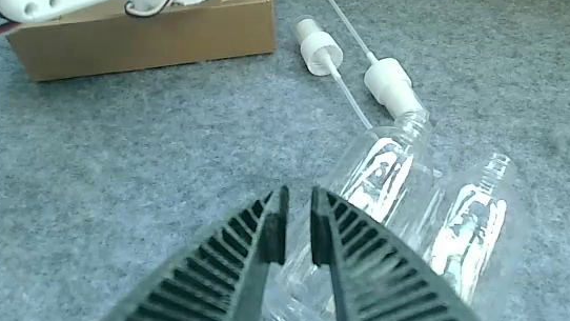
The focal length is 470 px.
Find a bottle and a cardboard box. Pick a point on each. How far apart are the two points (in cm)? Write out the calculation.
Bottle: pixel (383, 173), depth: about 20.1 cm
Cardboard box: pixel (92, 41), depth: about 27.6 cm
Offset across the image: about 17.3 cm
Depth offset = 27.6 - 20.1 = 7.5 cm
Straight-line distance = sqrt(offset across the image^2 + depth offset^2) = sqrt(17.3^2 + 7.5^2) = 18.9 cm
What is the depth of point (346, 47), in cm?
31.2
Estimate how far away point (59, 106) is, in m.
0.279
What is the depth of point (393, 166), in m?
0.203
